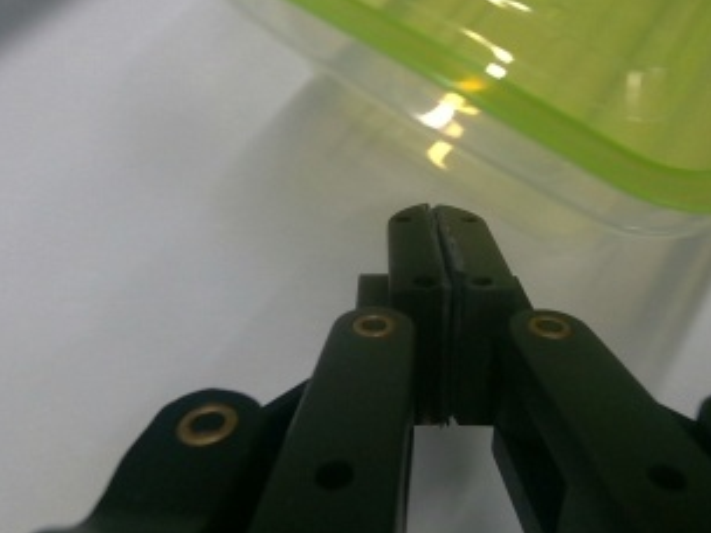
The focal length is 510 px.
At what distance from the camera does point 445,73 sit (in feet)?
0.445

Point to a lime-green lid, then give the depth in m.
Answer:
[604,87], 0.139 m

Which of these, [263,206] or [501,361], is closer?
[501,361]

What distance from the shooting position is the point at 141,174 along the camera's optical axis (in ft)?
0.437

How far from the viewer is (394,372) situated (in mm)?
68

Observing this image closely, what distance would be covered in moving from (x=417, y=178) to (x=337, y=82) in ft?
0.121

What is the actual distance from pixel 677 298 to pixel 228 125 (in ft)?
0.402

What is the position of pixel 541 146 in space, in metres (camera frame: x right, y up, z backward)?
(0.050, 0.032, -0.132)

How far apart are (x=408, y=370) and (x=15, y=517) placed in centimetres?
9.1

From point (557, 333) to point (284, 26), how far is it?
0.120 m

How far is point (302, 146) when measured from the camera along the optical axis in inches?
5.31

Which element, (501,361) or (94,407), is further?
(94,407)

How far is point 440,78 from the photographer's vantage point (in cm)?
13.5

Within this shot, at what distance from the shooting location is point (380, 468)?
0.053m

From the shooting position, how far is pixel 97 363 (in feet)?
0.383

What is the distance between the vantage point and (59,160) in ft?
0.444

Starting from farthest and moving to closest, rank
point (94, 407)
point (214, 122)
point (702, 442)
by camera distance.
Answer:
point (214, 122) > point (94, 407) > point (702, 442)

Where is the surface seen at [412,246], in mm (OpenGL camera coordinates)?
(11, 4, -98)
